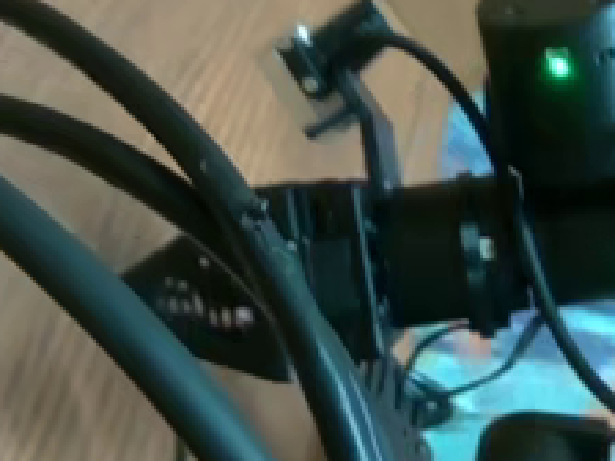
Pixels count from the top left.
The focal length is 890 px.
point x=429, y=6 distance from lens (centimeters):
87
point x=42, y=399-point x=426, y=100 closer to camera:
point x=42, y=399
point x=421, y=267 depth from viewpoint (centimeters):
33
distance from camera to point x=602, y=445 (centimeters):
43
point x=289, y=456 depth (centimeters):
51
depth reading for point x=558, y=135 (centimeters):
30
